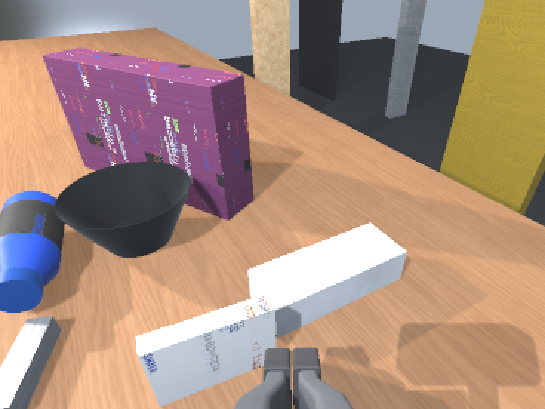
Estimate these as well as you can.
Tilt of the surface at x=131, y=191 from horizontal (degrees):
63
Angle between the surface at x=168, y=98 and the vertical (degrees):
0
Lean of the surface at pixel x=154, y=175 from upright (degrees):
26
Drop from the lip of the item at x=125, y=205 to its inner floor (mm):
46
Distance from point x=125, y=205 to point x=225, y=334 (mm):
210
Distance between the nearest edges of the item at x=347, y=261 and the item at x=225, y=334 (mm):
6
